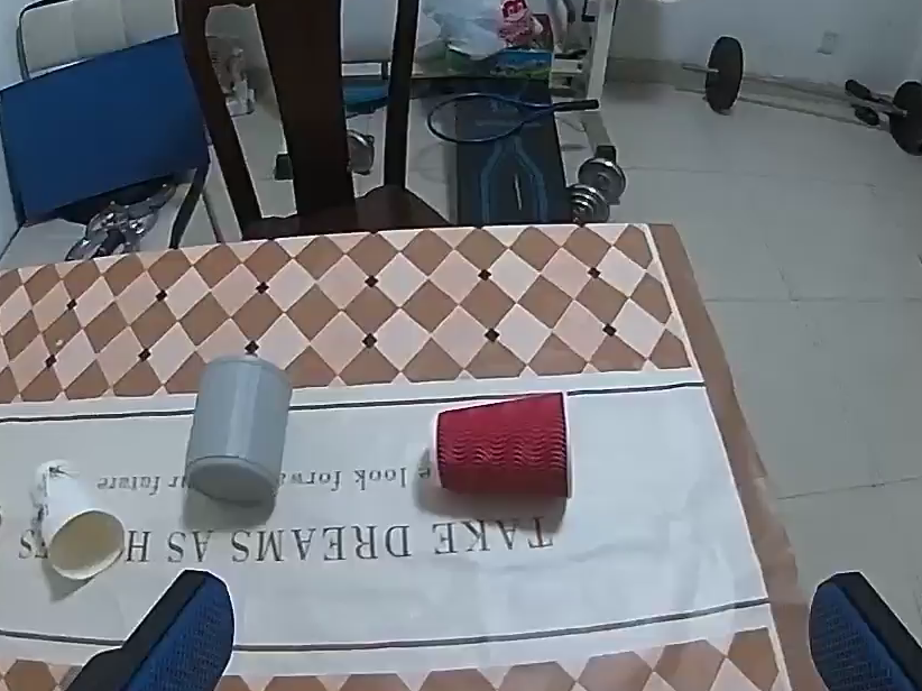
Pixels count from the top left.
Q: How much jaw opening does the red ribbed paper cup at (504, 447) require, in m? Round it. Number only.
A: 0.10
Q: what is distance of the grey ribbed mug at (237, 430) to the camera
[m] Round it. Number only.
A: 0.50
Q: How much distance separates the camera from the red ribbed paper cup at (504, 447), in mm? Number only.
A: 523
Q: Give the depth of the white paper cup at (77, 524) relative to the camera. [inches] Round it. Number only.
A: 18
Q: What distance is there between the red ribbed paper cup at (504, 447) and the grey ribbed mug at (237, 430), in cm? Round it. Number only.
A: 21
